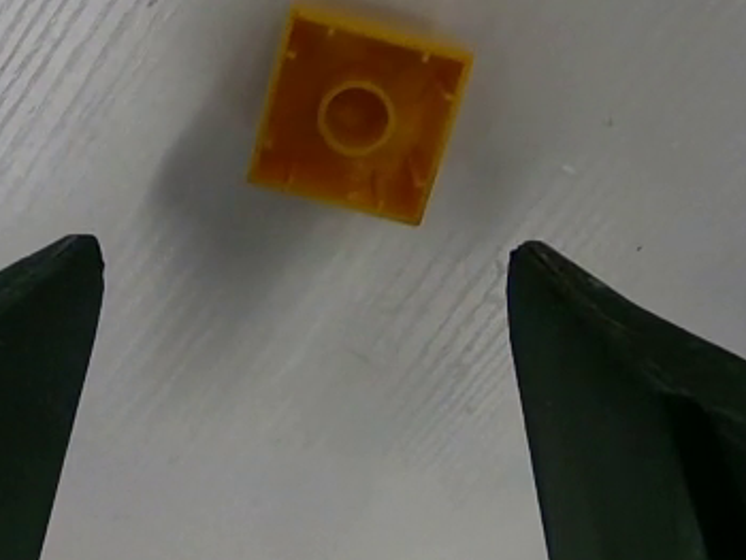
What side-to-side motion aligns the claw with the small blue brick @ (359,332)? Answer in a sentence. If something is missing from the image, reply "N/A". N/A
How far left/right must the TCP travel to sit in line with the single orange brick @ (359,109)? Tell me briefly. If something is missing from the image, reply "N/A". 1.1 centimeters to the right, approximately.
